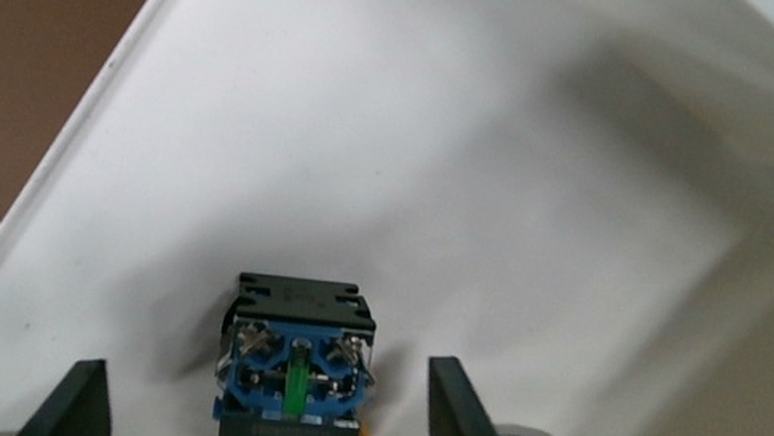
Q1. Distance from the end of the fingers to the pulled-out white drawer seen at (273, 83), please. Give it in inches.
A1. About 3.0 inches

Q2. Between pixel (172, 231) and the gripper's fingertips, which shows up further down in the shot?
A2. The gripper's fingertips

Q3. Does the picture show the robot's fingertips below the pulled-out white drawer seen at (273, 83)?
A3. Yes

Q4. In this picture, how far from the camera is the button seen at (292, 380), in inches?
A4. About 5.5 inches

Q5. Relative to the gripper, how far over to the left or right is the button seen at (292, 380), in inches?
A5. Right: 0.3 inches

